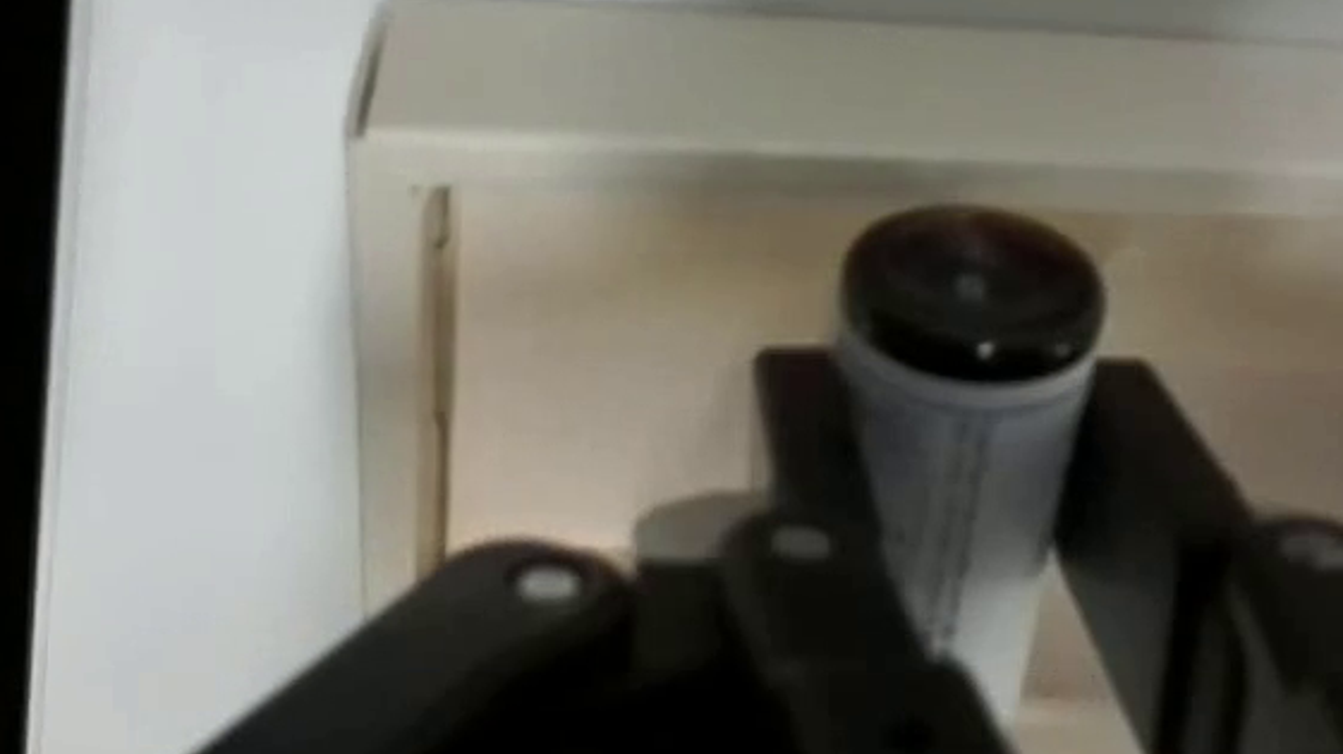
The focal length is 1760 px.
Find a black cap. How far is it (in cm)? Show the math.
Pixel: (973, 290)
Endpoints: (841, 294), (1102, 294)
Size in the image = 1102 − 841 = 261 px
True size ≈ 2.3 cm
Distance from the camera = focal length × true size / size in the image = 1760 × 2.3 / 261 = 15.5 cm
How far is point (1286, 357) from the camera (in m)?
0.219
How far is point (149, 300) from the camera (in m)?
0.211
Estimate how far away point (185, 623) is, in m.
0.250
